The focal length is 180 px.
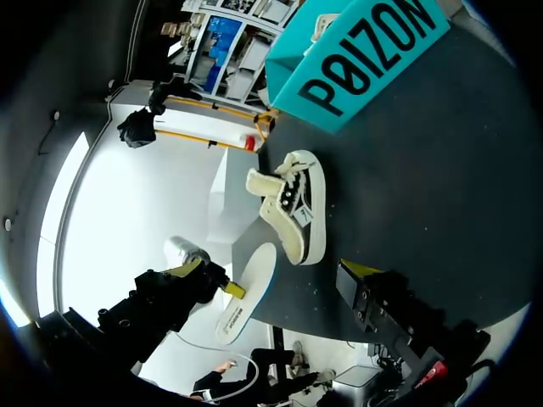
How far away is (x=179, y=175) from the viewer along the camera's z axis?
1.764 metres

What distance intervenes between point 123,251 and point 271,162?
1.639 meters

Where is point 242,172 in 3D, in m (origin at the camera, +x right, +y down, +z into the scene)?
(-0.118, -0.110, 0.676)

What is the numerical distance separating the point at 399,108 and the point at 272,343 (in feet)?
6.635

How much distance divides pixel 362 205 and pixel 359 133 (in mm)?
137

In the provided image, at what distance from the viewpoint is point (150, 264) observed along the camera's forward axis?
1.300 m

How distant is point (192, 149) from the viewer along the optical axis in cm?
194.9

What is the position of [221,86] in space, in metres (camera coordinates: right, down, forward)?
(-0.755, -1.687, 2.178)

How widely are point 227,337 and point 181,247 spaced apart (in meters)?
0.305

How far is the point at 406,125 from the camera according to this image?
7.91 inches

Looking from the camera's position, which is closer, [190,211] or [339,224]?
[339,224]

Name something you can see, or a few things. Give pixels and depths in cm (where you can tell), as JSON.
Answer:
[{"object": "insole", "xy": [249, 293], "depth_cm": 31.7}, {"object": "shoe", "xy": [298, 207], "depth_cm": 33.9}, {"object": "shoebox", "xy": [366, 50]}]

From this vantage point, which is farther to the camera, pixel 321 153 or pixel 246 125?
pixel 246 125

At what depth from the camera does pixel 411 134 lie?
0.195m

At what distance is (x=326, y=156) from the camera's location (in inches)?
14.70

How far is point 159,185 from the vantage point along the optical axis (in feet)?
5.302

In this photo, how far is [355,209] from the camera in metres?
0.286
